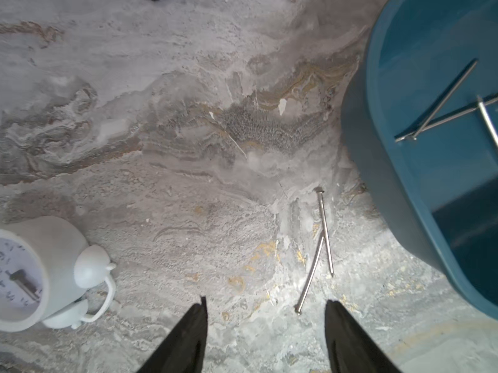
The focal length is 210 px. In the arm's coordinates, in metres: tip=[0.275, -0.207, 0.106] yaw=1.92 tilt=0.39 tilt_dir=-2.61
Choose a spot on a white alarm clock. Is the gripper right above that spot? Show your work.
White alarm clock: at (37, 266)
Spot straight below the gripper: (275, 239)
Error right in the image: about -0.204 m
Error up in the image: about -0.019 m
Image right, in the arm's axes = (cos(yaw), sin(yaw)) = (cos(1.92), sin(1.92)) = (-0.342, 0.940)
Image up, in the arm's axes = (-sin(yaw), cos(yaw)) = (-0.940, -0.342)
Move = error right * image right + error up * image up = -0.204 * (-0.342, 0.940) + (-0.019) * (-0.940, -0.342) = (0.088, -0.185) m
Target = tip + move = (0.275, -0.207) + (0.088, -0.185) = (0.363, -0.392) m
Length of the move = sqrt(0.088^2 + (-0.185)^2) = 0.205 m
Lined up (within 0.02 m)? 0.205 >= 0.02, so no
